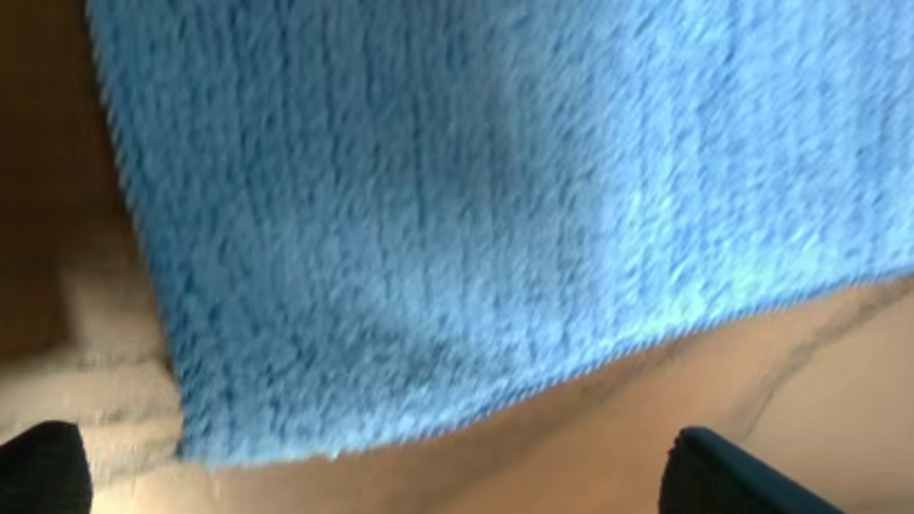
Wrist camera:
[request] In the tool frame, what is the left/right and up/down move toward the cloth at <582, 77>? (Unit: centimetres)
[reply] Move the gripper 4.1 cm to the right and 3.3 cm up.
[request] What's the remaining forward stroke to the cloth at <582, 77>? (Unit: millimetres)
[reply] Roughly 63 mm ahead of the tips.
